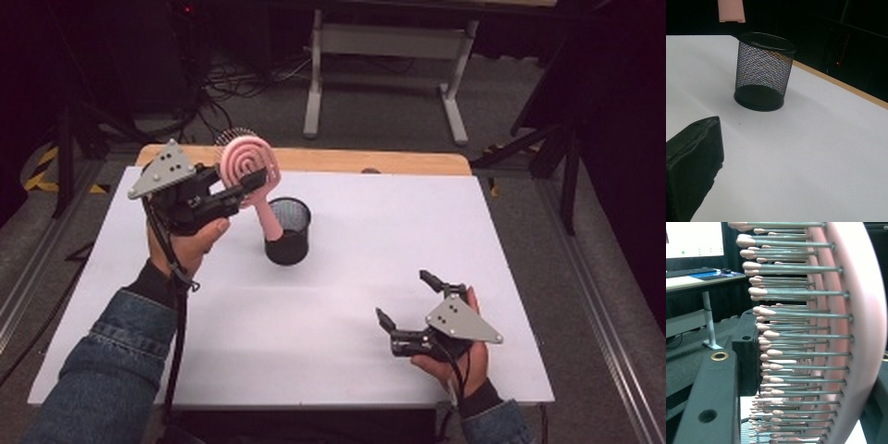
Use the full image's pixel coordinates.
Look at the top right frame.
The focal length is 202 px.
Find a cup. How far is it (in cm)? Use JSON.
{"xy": [763, 71], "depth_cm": 27.8}
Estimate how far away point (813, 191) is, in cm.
20.2
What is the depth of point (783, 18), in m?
1.647
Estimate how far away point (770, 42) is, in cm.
31.5
